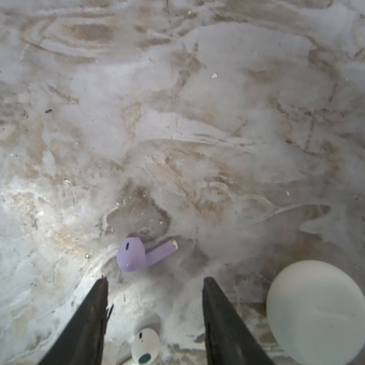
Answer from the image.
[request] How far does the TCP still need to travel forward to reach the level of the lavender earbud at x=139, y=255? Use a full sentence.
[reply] Projected onto the approach axis, the distance from the fingertips to the lavender earbud at x=139, y=255 comes to 2.5 centimetres.
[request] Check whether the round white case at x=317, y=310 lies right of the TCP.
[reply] yes
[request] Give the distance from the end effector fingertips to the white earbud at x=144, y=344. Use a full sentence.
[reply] Measured at the fingertips, my distance to the white earbud at x=144, y=344 is 4.4 centimetres.
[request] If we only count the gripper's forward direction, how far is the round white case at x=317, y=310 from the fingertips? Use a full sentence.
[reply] The remaining forward travel before the fingers are even with the round white case at x=317, y=310 is 0.6 centimetres.
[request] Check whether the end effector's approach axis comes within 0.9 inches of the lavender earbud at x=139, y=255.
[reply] yes
